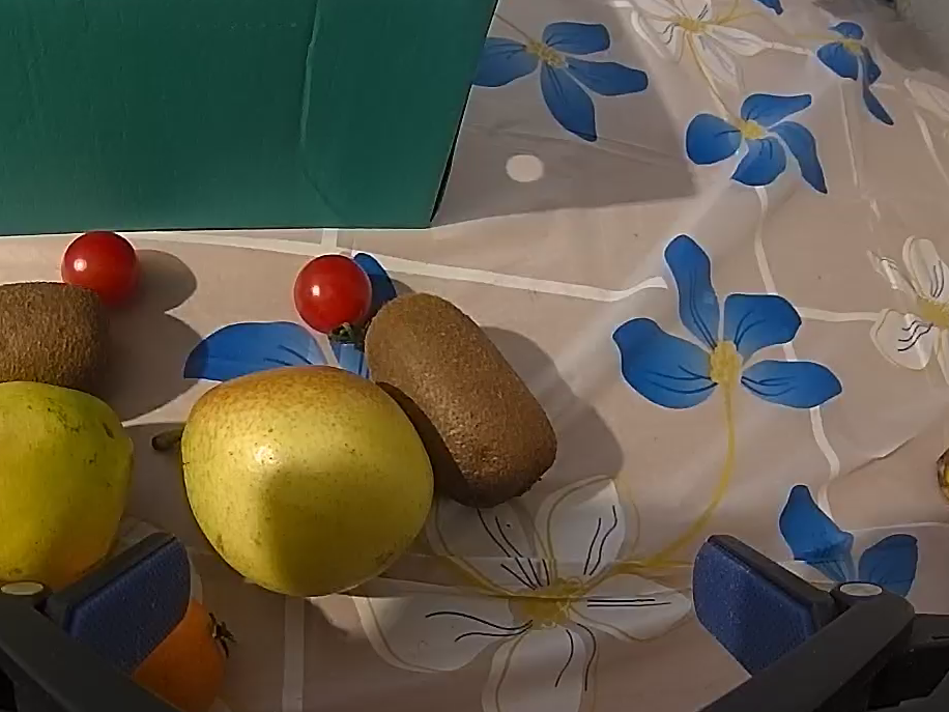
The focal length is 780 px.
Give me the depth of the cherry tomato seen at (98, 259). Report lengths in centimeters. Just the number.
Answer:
23.3
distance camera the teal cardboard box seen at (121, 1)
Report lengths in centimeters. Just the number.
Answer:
18.0
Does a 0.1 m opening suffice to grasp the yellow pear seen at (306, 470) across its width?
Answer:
Yes
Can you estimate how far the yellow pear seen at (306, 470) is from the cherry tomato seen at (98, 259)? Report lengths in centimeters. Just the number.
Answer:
11.1
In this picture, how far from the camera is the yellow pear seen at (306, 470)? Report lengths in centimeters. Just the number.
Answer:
18.0
